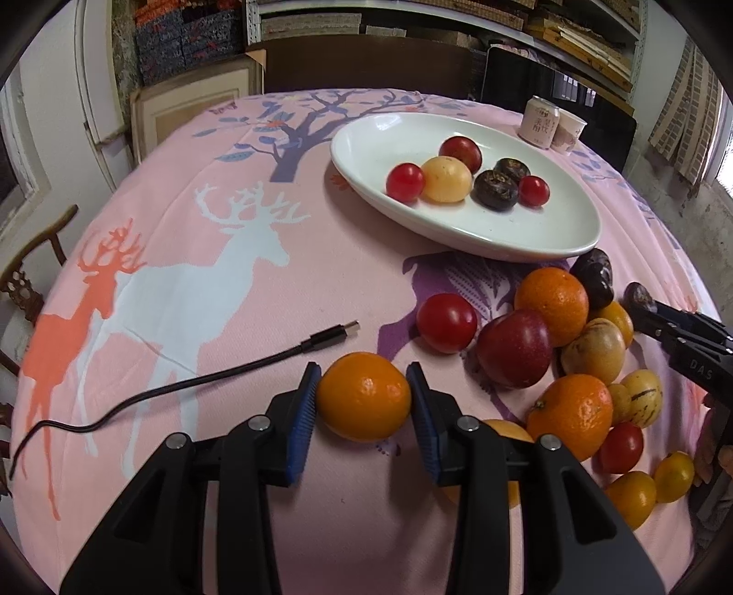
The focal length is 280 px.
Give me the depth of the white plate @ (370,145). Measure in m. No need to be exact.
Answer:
0.25
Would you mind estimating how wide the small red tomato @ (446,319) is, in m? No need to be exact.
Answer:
0.03
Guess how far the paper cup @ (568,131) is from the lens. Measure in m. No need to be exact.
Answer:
0.34
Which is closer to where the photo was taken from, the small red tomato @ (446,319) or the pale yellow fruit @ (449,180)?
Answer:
small red tomato
